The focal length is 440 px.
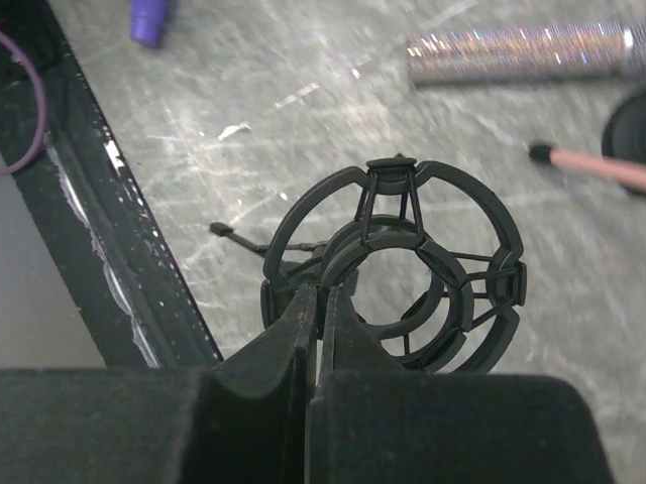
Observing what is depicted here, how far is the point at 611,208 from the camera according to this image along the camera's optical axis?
1.341ft

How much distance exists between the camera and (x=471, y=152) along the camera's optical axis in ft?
1.39

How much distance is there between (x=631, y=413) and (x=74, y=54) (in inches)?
26.76

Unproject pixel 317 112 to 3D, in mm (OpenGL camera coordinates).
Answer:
(-5, 131, -443)

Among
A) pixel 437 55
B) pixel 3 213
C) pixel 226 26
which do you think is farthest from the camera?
pixel 3 213

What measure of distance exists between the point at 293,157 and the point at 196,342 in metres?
0.22

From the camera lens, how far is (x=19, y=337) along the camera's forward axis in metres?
0.49

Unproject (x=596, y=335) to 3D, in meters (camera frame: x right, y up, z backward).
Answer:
(0.266, -0.091, -0.413)

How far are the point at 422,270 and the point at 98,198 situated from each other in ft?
1.15

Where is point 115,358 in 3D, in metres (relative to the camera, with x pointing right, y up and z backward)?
(-0.220, -0.124, -0.473)

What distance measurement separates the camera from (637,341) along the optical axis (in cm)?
40.9

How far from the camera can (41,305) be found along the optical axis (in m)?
0.48

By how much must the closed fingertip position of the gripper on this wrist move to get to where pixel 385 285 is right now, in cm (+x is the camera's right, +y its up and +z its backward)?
(6.2, -2.6, -28.9)

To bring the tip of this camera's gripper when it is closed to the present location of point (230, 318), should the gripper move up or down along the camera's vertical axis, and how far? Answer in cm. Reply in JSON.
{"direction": "down", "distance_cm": 6.1}

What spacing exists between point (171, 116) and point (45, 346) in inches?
11.14

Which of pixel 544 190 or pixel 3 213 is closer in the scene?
pixel 544 190

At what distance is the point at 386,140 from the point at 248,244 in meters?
0.17

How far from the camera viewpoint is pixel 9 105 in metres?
0.48

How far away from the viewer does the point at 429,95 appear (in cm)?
42.9

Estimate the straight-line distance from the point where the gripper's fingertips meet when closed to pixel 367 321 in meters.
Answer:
0.30

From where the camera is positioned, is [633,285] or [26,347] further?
[26,347]

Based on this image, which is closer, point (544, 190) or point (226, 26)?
point (544, 190)

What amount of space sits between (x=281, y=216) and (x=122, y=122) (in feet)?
0.65

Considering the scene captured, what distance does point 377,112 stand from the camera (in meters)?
0.44

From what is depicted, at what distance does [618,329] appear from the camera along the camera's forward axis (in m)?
0.41

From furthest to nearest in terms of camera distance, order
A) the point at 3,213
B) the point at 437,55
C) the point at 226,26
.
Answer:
1. the point at 3,213
2. the point at 226,26
3. the point at 437,55

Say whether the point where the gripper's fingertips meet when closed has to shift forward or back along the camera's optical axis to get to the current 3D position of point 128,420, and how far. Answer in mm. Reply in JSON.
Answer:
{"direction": "back", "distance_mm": 118}
